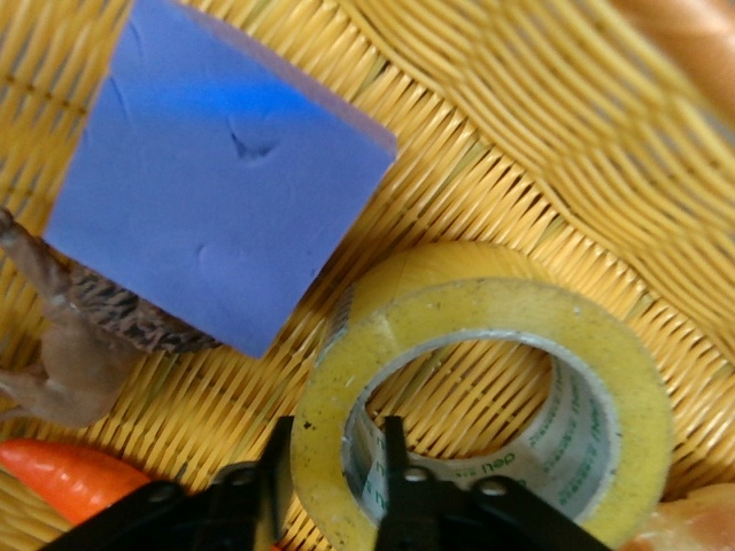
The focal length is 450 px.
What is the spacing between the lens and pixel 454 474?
0.576 ft

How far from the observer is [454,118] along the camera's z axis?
14.3 cm

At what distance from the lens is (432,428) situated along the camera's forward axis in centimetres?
17.8

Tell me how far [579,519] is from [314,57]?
0.166 m

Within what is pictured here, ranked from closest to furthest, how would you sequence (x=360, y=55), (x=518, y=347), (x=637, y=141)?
1. (x=637, y=141)
2. (x=360, y=55)
3. (x=518, y=347)

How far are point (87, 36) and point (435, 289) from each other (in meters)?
0.125

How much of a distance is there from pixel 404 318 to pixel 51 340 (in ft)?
0.376

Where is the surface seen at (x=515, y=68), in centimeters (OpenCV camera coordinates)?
(3.7, -5.4, 11.3)

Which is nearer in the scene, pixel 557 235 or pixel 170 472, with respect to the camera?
pixel 557 235

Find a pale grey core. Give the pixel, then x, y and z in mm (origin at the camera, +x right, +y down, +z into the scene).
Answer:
[495,379], at (49, 40, 172)

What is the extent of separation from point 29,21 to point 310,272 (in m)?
0.104

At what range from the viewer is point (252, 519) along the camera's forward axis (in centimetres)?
9.3

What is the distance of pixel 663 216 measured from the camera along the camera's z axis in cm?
12.5

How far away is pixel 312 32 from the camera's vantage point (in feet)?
0.446

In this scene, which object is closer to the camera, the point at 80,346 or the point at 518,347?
the point at 80,346

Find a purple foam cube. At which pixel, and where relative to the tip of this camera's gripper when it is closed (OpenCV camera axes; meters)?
[213,171], offset (-0.022, -0.082, -0.070)

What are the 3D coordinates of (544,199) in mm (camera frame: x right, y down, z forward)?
(60, -27, 151)

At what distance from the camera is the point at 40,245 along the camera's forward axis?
13.6 centimetres

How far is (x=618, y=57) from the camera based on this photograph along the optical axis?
0.094 metres
